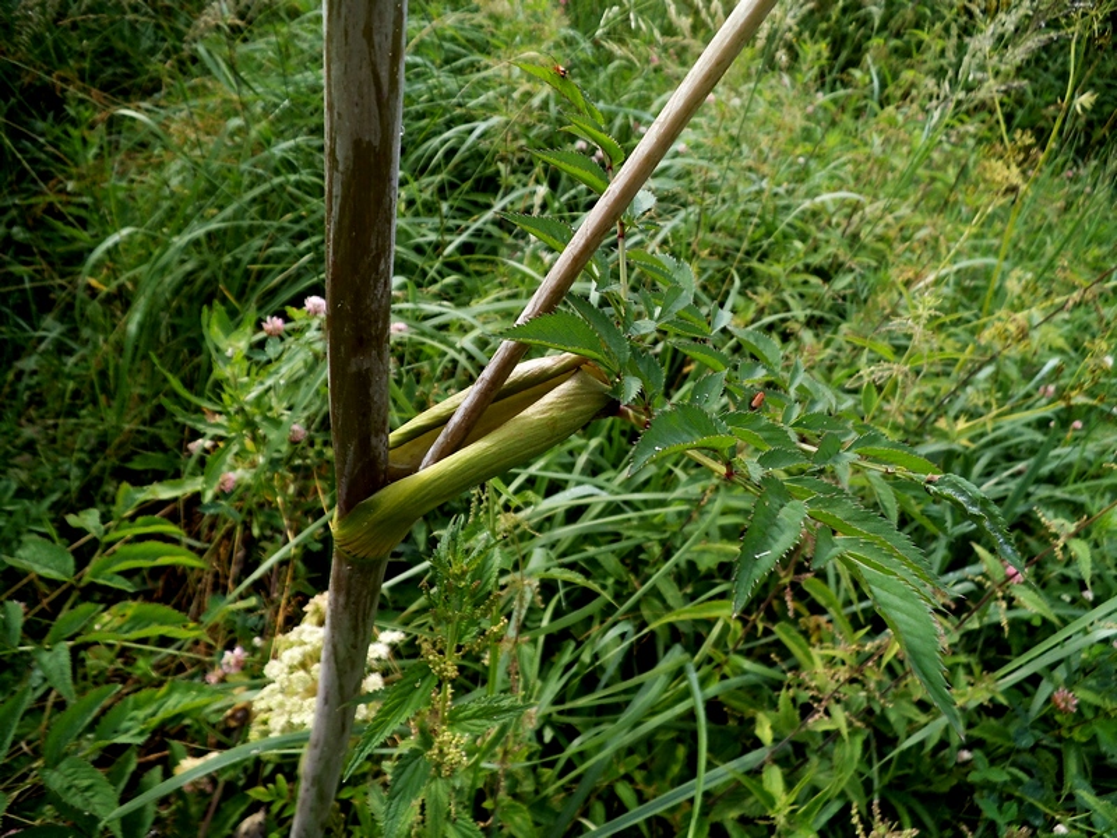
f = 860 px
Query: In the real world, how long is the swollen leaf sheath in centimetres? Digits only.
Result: 9.3
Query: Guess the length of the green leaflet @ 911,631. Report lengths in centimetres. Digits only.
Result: 5.7
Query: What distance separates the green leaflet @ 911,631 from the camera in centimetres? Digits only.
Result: 23.0
